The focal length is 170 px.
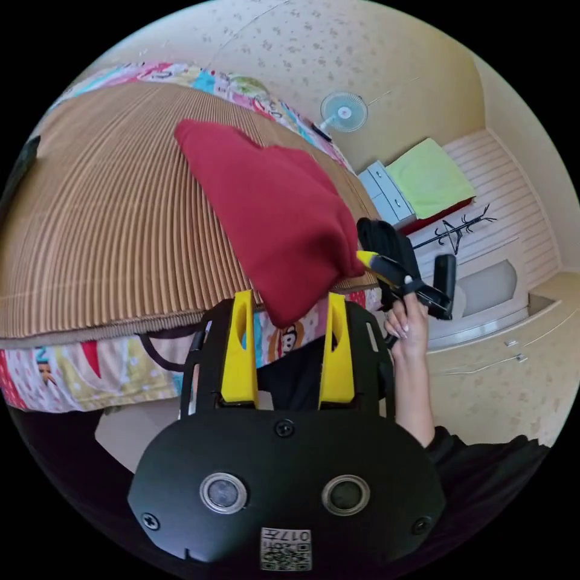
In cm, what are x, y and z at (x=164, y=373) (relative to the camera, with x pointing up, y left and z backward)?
(-7.8, 12.9, -12.9)

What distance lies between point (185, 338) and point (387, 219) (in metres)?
2.132

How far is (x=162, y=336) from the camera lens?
0.131m

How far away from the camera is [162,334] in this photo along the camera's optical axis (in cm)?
13.1

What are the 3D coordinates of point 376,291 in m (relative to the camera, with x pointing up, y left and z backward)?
(0.011, -0.265, -0.509)

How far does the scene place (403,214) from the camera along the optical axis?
154.5 centimetres

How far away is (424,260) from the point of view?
173.1cm

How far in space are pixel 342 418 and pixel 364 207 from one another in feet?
3.000

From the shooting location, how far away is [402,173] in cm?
152.3

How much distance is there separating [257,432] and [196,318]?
14.0 centimetres

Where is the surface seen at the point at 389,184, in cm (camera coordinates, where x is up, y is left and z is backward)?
(131.7, -115.2, -157.7)

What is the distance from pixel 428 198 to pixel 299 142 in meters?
1.816

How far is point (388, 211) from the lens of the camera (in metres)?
1.645

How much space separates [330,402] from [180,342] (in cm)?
15.4

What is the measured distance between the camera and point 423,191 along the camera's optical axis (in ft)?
4.662

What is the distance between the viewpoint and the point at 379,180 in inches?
64.57

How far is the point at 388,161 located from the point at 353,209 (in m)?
2.034

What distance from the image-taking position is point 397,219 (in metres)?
1.597
